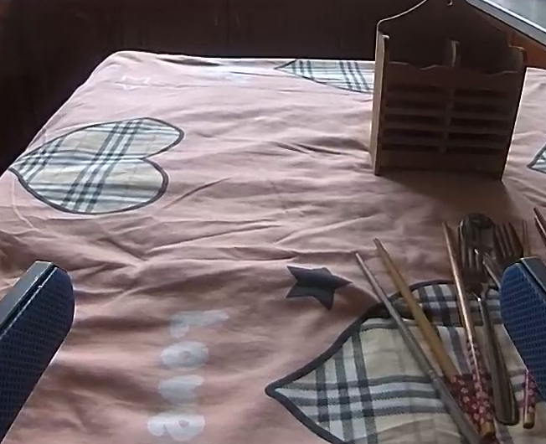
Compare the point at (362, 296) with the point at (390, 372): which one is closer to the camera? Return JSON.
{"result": "point at (390, 372)"}

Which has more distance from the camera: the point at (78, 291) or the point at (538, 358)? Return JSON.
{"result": "point at (78, 291)"}

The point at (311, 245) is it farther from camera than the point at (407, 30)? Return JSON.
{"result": false}

